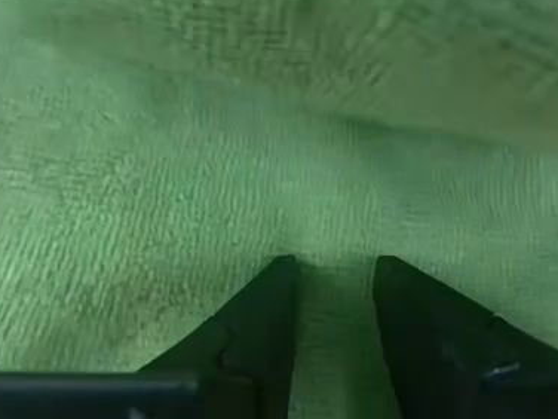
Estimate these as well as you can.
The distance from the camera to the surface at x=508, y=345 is 6.5 centimetres.
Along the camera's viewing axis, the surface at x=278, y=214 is 11.3 centimetres out.
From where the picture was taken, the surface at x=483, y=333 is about 6.8 centimetres away.
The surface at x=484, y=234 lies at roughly 11.5 centimetres from the camera.
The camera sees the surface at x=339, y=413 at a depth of 9.5 centimetres.
